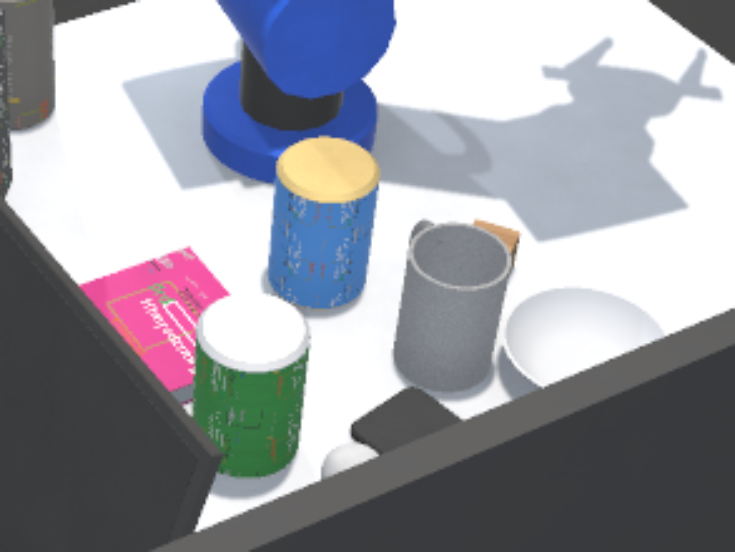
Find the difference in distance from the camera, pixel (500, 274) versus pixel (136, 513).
28 cm
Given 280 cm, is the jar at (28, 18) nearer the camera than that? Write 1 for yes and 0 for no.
1
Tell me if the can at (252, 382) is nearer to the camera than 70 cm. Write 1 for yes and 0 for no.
0
